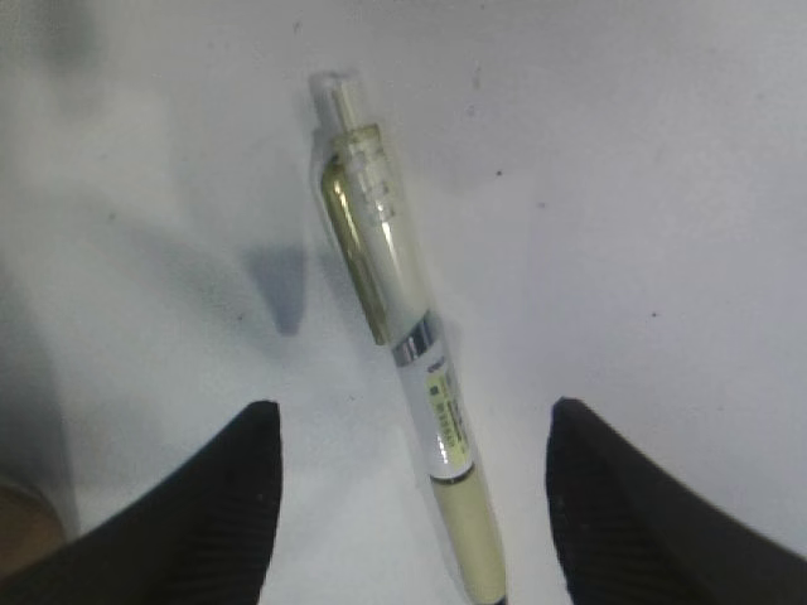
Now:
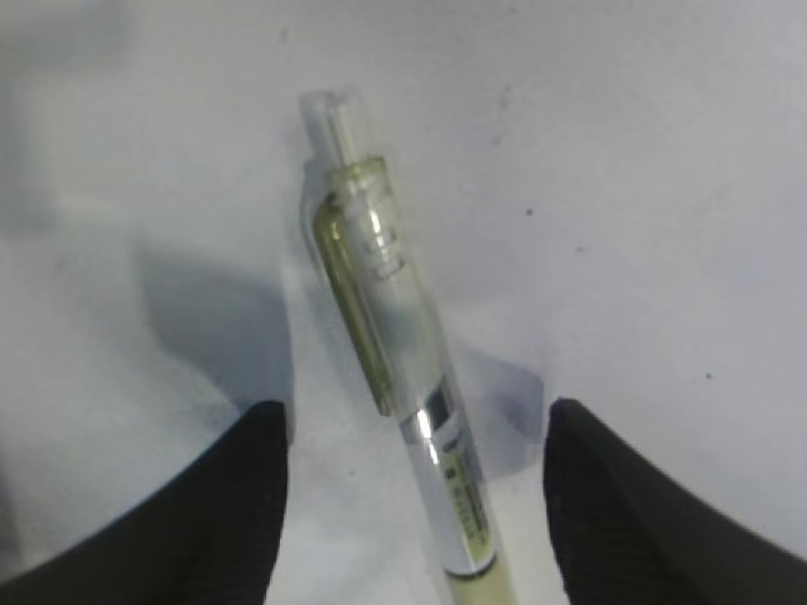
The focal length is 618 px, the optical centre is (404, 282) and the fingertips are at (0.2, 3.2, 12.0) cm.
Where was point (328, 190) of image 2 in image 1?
[332, 153]
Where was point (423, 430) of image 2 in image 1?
[411, 353]
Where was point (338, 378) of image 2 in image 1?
[341, 316]
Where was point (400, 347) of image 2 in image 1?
[392, 282]
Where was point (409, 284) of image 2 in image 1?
[399, 230]
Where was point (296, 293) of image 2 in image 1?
[306, 241]
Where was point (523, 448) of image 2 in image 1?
[497, 375]
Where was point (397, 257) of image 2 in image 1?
[389, 207]
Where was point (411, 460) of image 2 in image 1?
[401, 383]
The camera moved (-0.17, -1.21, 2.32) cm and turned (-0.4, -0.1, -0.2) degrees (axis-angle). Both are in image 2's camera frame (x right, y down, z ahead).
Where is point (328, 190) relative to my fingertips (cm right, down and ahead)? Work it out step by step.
In image 1: (332, 153)
Lens distortion: small
Without the rotation = (332, 153) rotated by (0.4, 0.1, 0.2) degrees = (333, 148)
Shift in y = 148 - 190 = -42 px
Pixels from centre = 148 - 282 = -134 px
Depth = (focal length * move down - pixels from centre * move ahead) / shift = (618 * (-1.21) - (-134) * 2.32) / (-42) = (-747.78 - (-310.88)) / (-42) = -436.9 / (-42) = 10.4 cm
Right of the camera = (x - centre x) * depth / focal length = (328 - 404) * 10.4 / 618 = -1.3 cm
Down from the camera = (y - centre y) * depth / focal length = (190 - 282) * 10.4 / 618 = -1.5 cm
From the fingertips = (right, down, depth) - fingertips = (-1.3, -1.5, 10.4) - (0.2, 3.2, 12.0) = (-1.5, -4.7, -1.6) cm
Between the fingers? no
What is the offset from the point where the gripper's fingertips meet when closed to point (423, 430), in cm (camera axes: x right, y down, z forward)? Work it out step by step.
In image 1: (411, 353)
Lens distortion: small
Without the rotation = (411, 353) rotated by (0.4, 0.1, 0.2) degrees = (412, 349)
Shift in y = 349 - 430 = -81 px
Pixels from centre = 349 - 282 = 67 px
Depth = (focal length * move down - pixels from centre * move ahead) / shift = (618 * (-1.21) - 67 * 2.32) / (-81) = (-747.78 - 155.44) / (-81) = -903.22 / (-81) = 11.2 cm
Right of the camera = (x - centre x) * depth / focal length = (423 - 404) * 11.2 / 618 = 0.3 cm
Down from the camera = (y - centre y) * depth / focal length = (430 - 282) * 11.2 / 618 = 2.7 cm
From the fingertips = (right, down, depth) - fingertips = (0.3, 2.7, 11.2) - (0.2, 3.2, 12.0) = (0.1, -0.5, -0.8) cm
Between the fingers? yes
